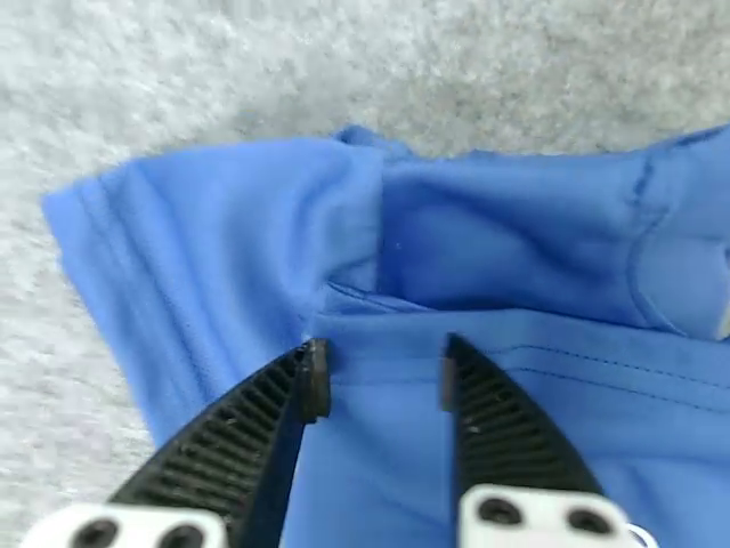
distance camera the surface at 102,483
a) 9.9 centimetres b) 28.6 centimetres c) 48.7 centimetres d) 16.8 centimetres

d)

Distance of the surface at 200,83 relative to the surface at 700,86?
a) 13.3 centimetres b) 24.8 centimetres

a)

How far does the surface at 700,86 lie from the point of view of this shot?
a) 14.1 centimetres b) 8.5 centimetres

a)

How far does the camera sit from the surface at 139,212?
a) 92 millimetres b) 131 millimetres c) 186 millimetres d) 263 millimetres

b)

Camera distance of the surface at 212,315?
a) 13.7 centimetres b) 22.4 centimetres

a)

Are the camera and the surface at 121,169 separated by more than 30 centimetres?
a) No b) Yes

a)

